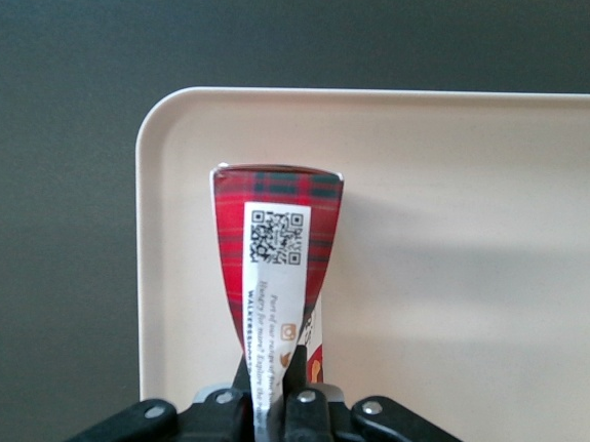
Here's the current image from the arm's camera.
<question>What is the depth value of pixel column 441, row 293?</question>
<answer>8.7 inches</answer>
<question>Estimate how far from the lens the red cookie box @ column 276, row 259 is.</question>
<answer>4.7 inches</answer>
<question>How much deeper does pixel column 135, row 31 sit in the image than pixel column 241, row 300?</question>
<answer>4.0 inches</answer>
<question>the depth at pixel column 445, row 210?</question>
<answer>8.7 inches</answer>
